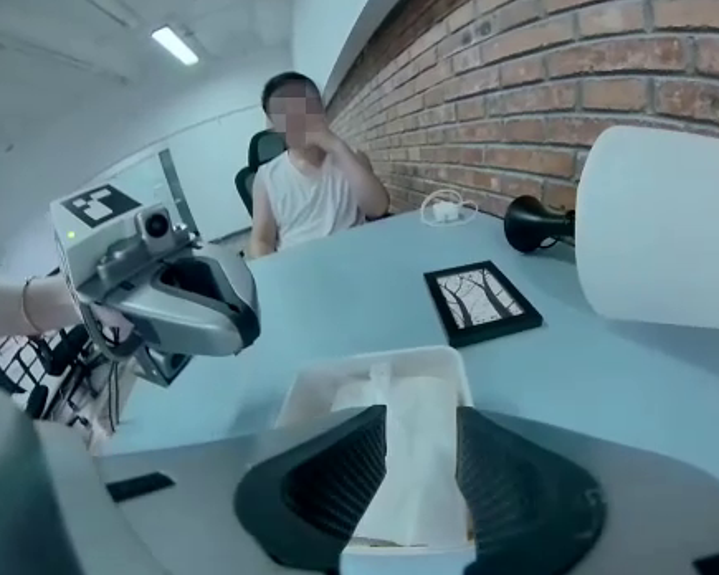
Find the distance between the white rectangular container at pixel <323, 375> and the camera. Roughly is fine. around 20 cm
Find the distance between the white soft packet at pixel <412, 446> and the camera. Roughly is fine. around 16 cm
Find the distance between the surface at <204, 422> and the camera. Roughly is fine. around 26 cm
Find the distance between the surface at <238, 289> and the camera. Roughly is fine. around 15 cm
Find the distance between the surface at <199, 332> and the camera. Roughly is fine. around 12 cm
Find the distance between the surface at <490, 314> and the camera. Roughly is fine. around 26 cm
